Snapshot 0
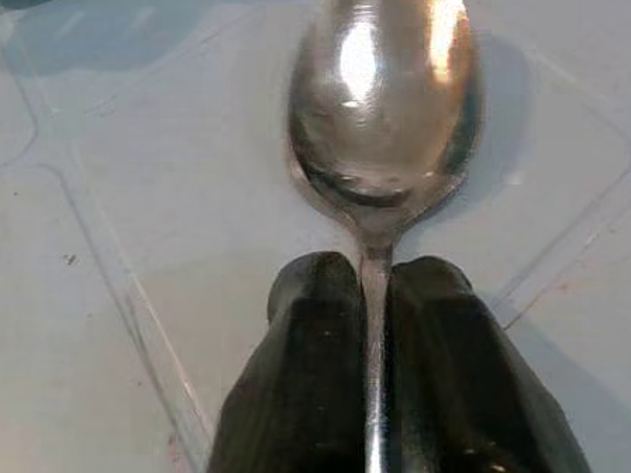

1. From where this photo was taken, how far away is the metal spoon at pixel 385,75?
119 millimeters.
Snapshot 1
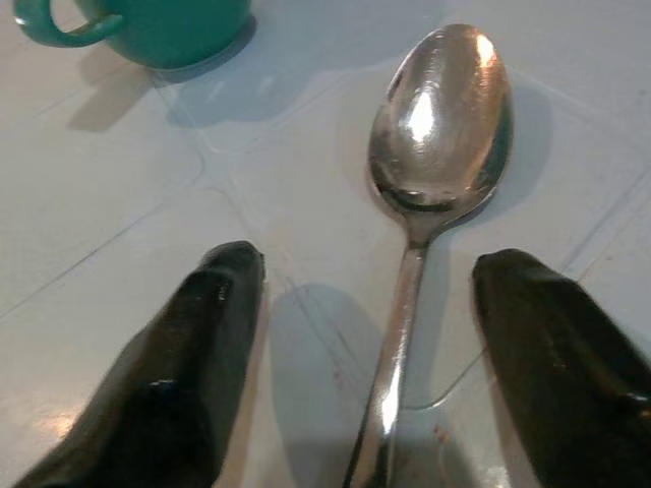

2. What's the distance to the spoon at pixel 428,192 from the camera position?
112 millimeters.
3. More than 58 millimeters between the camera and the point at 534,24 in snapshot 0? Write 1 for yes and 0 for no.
1
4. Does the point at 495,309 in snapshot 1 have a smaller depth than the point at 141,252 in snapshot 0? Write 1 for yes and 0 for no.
1
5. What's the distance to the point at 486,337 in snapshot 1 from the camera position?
97 millimeters.
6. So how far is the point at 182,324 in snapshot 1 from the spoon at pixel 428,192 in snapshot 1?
73 millimeters.
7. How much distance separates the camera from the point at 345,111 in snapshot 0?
120 millimeters.
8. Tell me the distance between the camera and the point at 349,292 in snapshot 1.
108 millimeters.
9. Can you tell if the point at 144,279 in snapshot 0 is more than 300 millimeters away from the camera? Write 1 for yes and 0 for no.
0
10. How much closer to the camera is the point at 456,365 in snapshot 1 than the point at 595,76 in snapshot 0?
40 millimeters.
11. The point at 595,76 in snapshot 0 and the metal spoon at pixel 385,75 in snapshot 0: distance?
52 millimeters.
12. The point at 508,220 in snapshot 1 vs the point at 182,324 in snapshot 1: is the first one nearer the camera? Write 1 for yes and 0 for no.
0
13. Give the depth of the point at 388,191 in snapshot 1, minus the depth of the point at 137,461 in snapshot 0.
24 millimeters.
